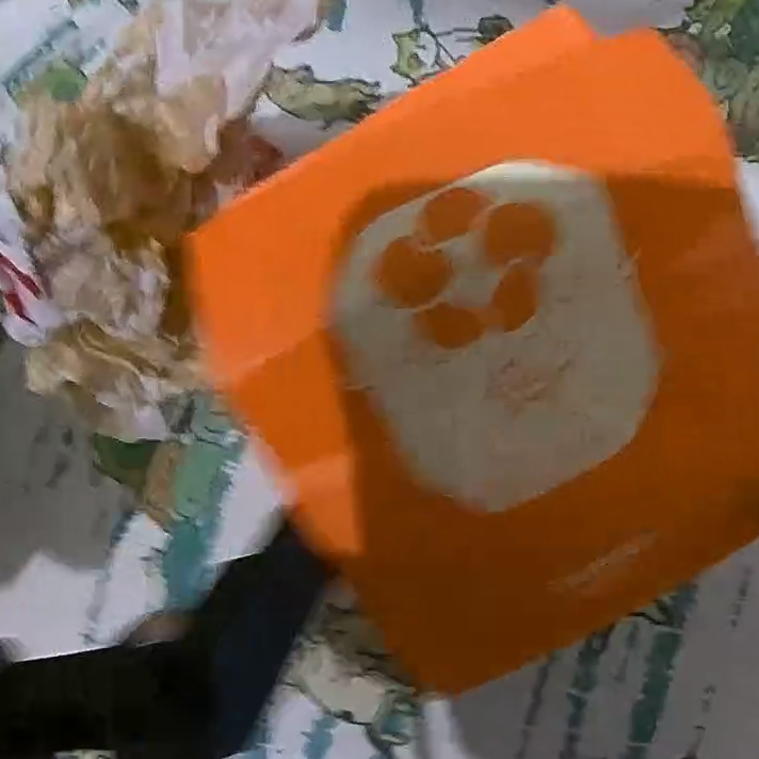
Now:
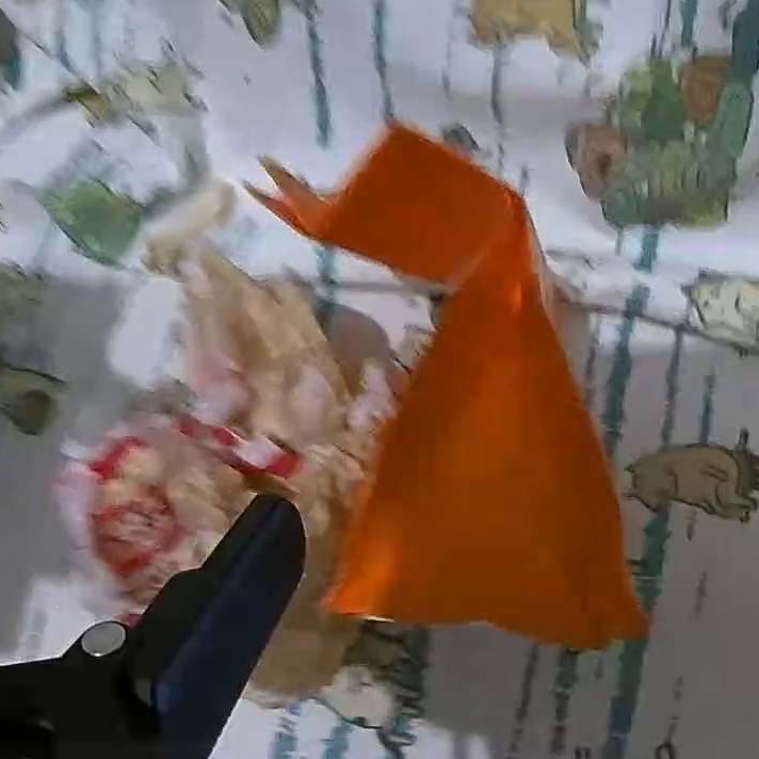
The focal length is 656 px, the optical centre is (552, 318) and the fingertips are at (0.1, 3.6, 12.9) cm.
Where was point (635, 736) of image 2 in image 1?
[656, 746]
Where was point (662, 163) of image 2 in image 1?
[748, 86]
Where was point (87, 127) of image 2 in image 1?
[64, 3]
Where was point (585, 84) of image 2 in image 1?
out of view
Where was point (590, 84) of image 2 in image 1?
out of view
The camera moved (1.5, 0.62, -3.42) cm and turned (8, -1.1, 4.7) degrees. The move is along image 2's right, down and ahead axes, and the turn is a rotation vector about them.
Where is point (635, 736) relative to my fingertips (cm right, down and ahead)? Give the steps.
Match in image 1: (656, 746)
Lens distortion: large, but it mostly cancels out here
Corrected for the turn = (656, 746) rotated by (-8, 1.1, -4.7) degrees = (724, 881)
Parallax in y = 881 − 736 = 145 px
Pixels from centre = 881 − 318 = 563 px
Depth = (focal length × move down − pixels from centre × move ahead) ÷ parallax = (656 × 0.62 − 563 × (-3.42)) ÷ 145 = (406.72 − (-1925.46)) ÷ 145 = 2332.18 ÷ 145 = 16.1 cm
Right of the camera ≈ 2.4 cm
Down from the camera ≈ 12.1 cm
Offset = (right, down, depth) − fingertips = (2.4, 12.1, 16.1) − (0.1, 3.6, 12.9) = (2.3, 8.5, 3.2) cm
Between the fingers? no
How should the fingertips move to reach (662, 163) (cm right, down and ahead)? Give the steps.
Match in image 1: (748, 86)
Lens distortion: too large to triangulate
Depth by eye ≈ 19.7 cm
Right of the camera ≈ 3.4 cm
Down from the camera ≈ -4.8 cm
Offset = (right, down, depth) − fingertips = (3.4, -4.8, 19.7) − (0.1, 3.6, 12.9) = (3.3, -8.4, 6.8) cm
Between the fingers? no
